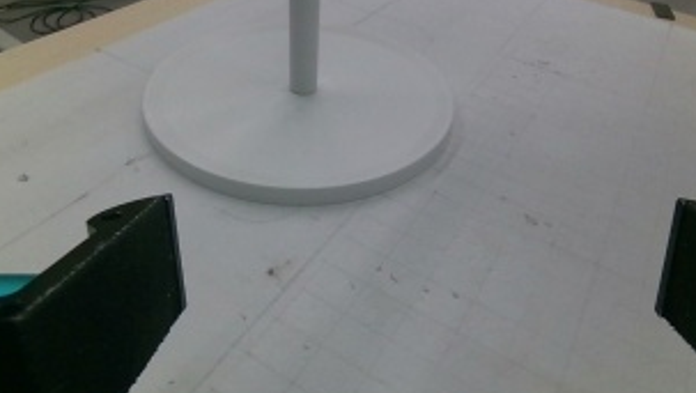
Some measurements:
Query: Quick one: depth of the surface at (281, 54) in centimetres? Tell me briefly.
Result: 38.4 cm or so.
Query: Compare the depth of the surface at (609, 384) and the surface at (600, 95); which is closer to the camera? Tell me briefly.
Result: The surface at (609, 384), by the look of it.
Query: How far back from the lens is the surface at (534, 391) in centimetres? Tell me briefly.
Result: Its depth is about 20.6 cm.
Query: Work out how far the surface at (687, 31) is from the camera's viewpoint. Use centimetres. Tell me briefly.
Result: About 49.8 cm.
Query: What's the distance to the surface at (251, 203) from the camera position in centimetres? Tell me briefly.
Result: Roughly 27.8 cm.
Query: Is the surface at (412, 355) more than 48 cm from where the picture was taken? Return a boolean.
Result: False
